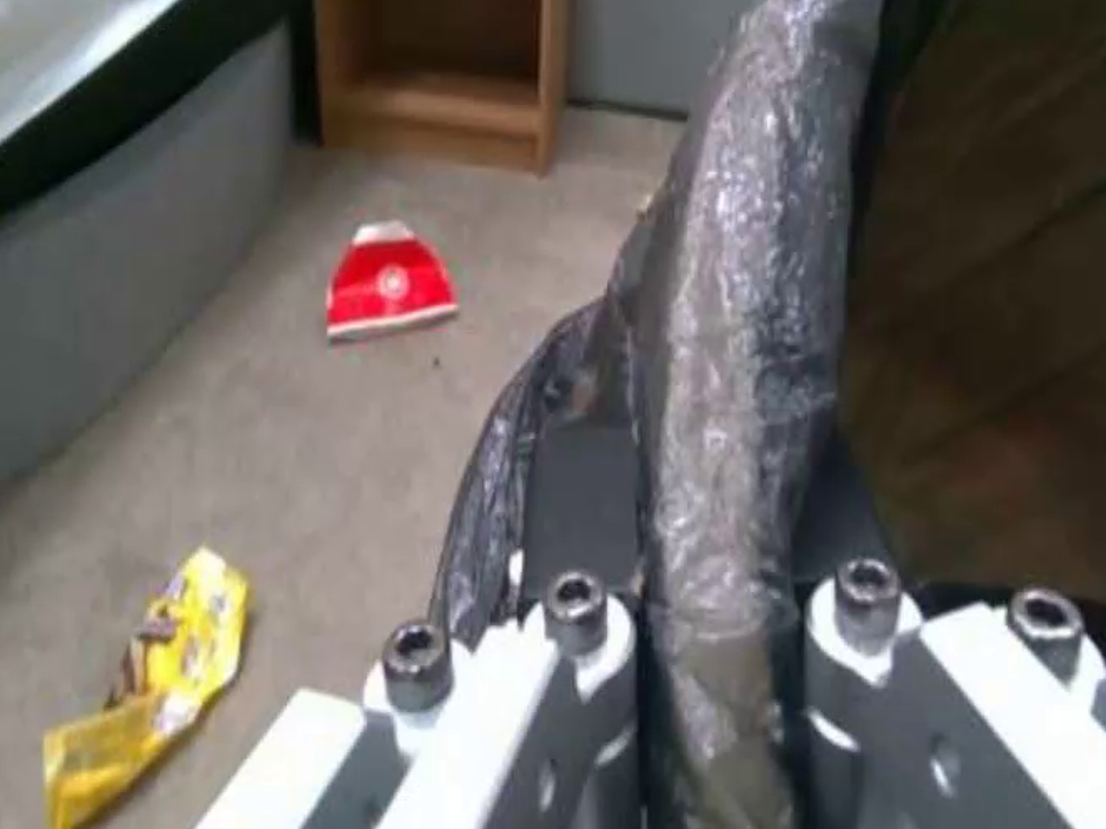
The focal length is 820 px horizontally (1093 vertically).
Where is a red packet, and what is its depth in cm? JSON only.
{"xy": [389, 282], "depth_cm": 103.4}
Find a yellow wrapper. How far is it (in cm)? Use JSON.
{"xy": [149, 716], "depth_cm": 57.9}
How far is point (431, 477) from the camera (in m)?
0.82
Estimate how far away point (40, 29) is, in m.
0.64
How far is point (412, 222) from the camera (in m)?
1.24
